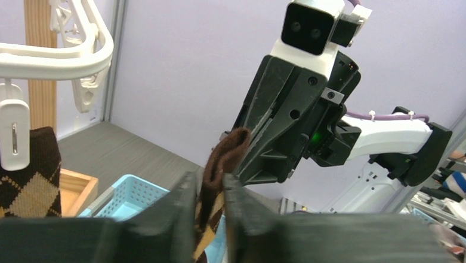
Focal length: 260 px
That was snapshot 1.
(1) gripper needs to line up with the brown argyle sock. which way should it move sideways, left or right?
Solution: left
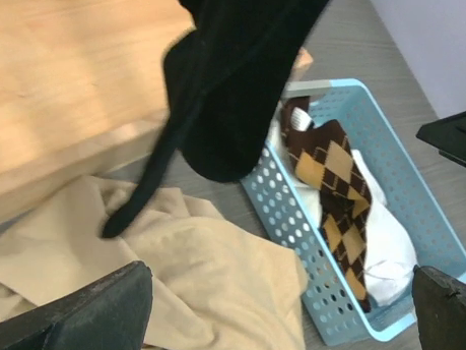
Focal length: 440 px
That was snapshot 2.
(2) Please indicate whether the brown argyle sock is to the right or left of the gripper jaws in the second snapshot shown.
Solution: right
